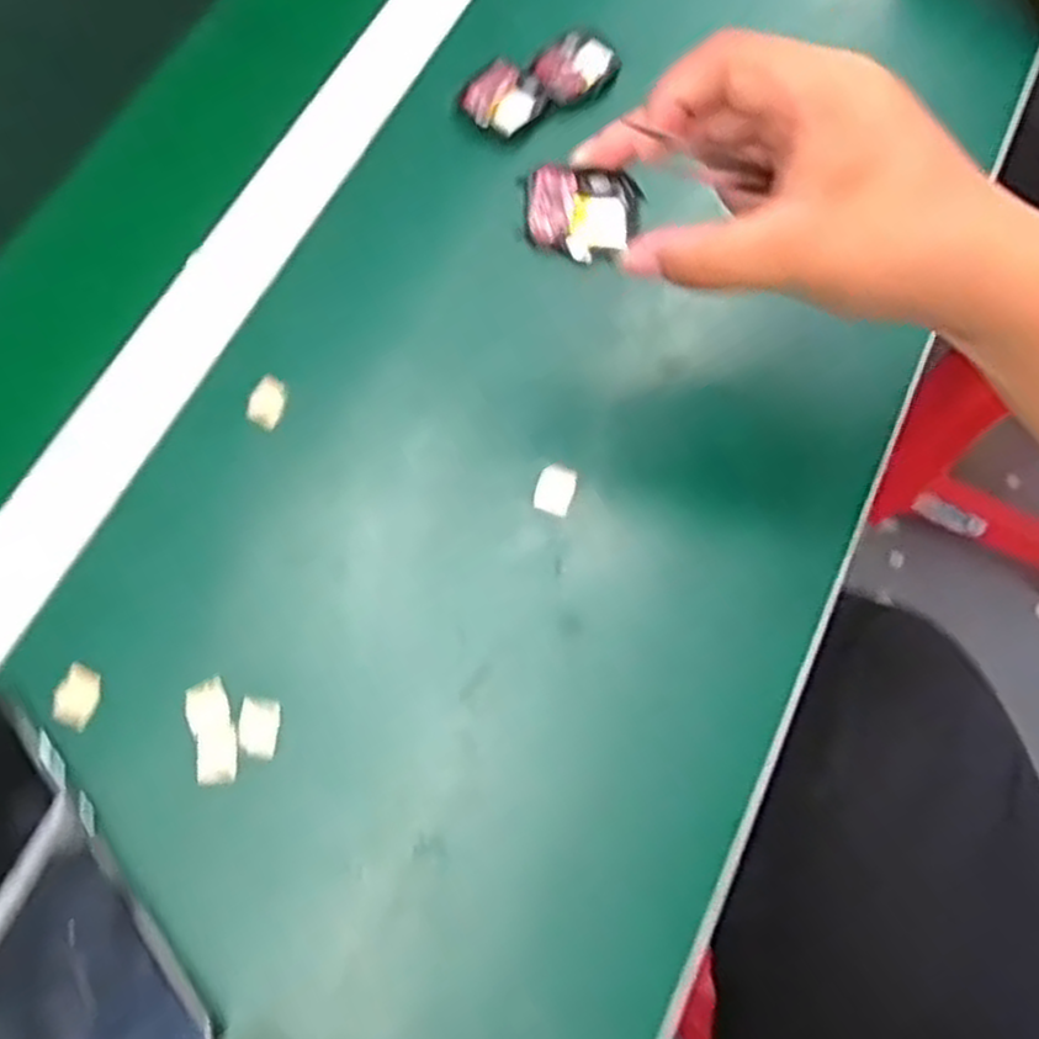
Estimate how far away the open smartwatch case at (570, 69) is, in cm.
51.8
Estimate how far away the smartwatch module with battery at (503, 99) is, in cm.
50.6
